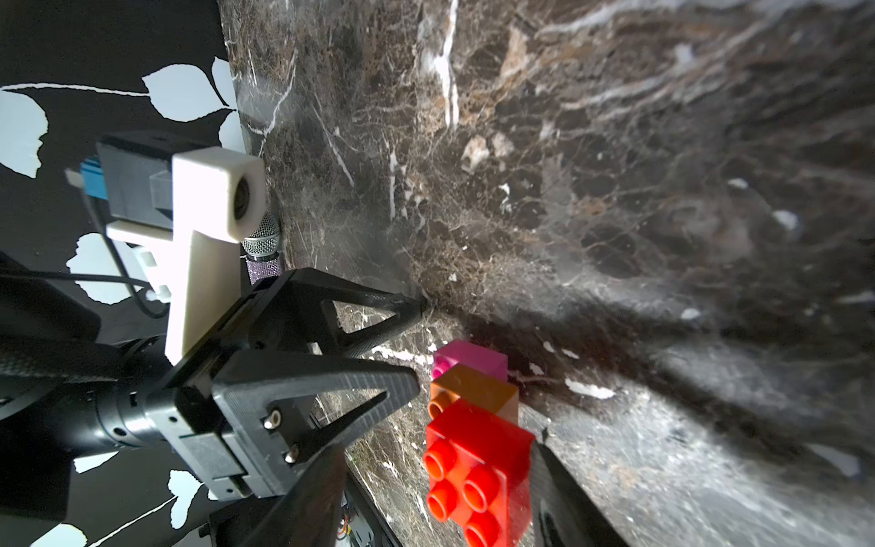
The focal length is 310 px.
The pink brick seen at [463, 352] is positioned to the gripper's right.
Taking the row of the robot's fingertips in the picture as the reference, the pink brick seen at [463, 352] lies above it.
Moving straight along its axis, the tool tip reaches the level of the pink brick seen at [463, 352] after 5.7 cm.
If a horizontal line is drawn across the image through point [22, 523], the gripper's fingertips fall above it.
